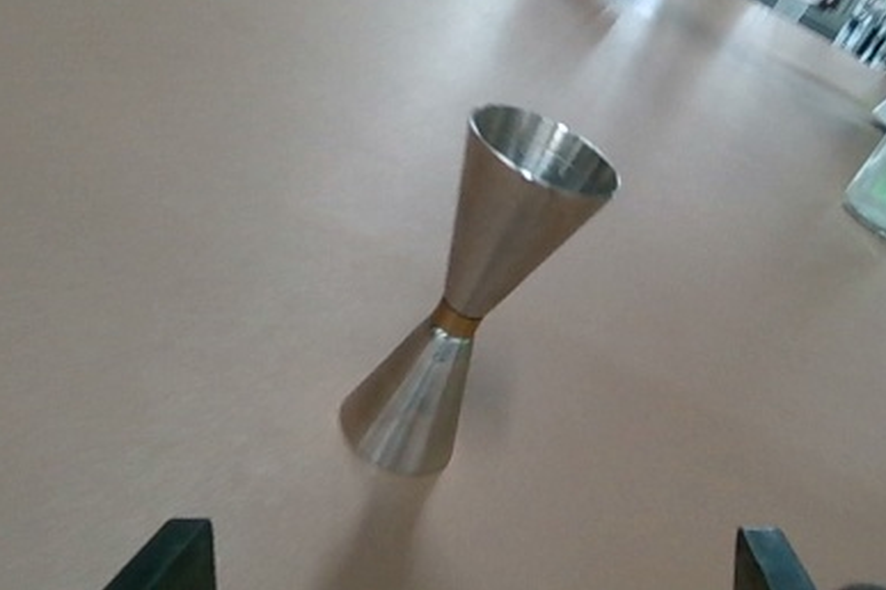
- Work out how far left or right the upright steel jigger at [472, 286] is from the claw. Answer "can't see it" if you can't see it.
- 0.7cm to the left
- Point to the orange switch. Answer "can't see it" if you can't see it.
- can't see it
